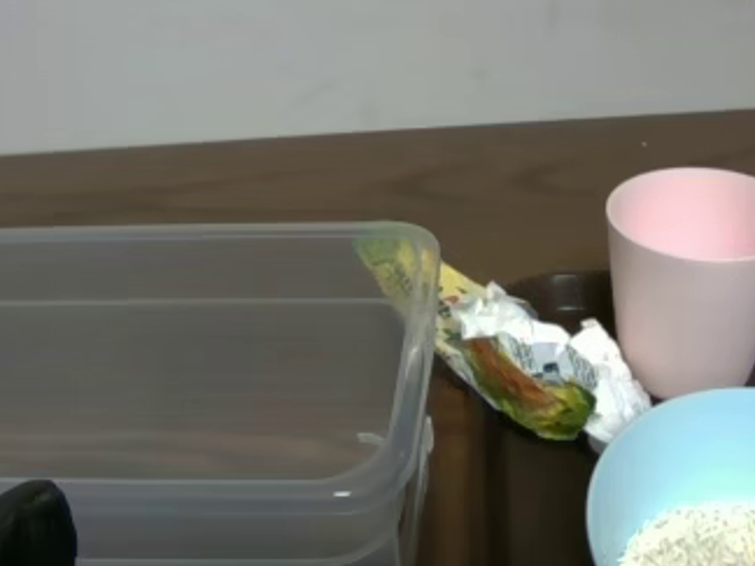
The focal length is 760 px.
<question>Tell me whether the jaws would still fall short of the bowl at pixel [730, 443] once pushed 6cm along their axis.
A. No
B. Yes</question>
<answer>B</answer>
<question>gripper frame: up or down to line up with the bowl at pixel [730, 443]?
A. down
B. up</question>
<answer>A</answer>
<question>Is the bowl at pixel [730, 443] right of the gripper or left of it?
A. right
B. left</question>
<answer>A</answer>
